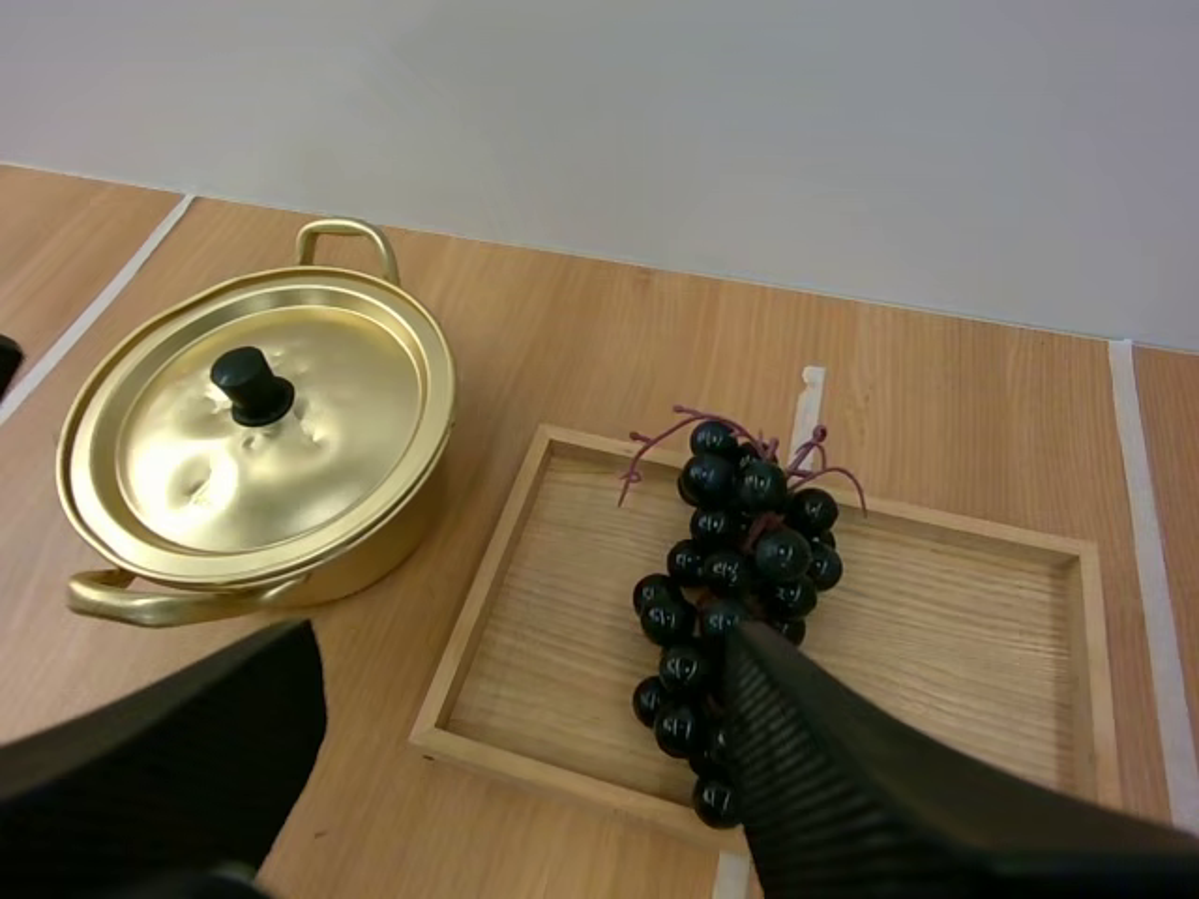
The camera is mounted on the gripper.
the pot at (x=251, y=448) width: 16.1 centimeters
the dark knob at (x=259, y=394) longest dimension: 3.2 centimeters
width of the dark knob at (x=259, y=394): 2.1 centimeters
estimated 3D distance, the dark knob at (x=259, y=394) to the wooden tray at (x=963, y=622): 31.5 centimeters
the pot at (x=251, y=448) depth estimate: 30.1 centimeters
